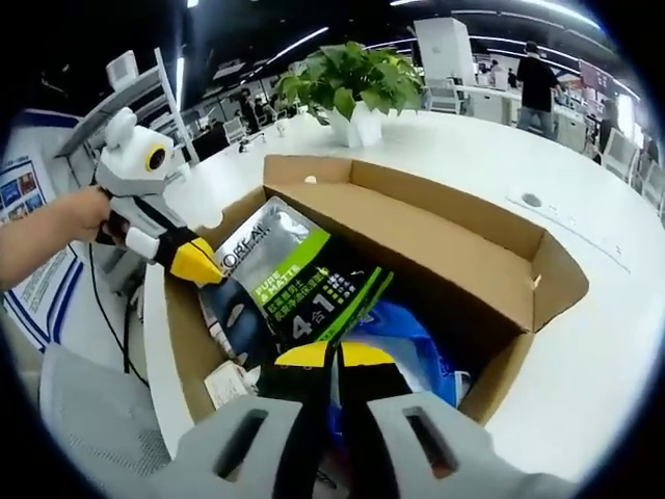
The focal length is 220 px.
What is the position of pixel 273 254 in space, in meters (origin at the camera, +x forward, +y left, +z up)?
(0.173, 0.048, -0.007)

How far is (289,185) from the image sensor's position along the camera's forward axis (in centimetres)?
27.1

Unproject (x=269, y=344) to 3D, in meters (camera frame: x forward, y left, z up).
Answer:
(0.139, 0.045, -0.070)

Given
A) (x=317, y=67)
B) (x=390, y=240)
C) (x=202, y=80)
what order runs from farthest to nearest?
(x=202, y=80), (x=317, y=67), (x=390, y=240)

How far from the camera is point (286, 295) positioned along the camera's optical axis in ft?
0.497

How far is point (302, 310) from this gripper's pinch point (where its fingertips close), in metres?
0.037

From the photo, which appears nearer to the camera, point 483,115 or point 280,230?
point 280,230

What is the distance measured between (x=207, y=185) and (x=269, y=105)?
18.717ft

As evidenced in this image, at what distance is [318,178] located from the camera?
0.311m

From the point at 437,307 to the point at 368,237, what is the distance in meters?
0.063

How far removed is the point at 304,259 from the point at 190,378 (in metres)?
0.122

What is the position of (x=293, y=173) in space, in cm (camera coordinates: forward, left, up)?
(28.2, 5.4, 9.9)

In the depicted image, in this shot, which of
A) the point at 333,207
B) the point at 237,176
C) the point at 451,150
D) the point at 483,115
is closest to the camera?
the point at 333,207

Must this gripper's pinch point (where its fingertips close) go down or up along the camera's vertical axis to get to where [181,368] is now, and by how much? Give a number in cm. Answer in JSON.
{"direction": "down", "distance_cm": 2.4}

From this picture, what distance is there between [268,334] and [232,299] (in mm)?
47

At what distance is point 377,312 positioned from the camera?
14.0 centimetres

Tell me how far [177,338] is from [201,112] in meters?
6.848

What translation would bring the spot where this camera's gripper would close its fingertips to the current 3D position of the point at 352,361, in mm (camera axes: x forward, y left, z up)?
(-45, 3, 7)

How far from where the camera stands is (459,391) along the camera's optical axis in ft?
0.301

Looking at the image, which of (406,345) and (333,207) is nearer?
(406,345)

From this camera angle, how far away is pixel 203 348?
5.86 inches

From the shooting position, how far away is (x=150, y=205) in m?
0.162

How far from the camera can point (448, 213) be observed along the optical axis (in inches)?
9.23

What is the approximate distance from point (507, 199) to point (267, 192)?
0.359m

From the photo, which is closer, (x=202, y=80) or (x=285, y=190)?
(x=285, y=190)

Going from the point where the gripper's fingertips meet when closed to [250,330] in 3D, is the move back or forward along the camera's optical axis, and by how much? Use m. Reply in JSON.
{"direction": "forward", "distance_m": 0.020}

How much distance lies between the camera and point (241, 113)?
15.689 feet
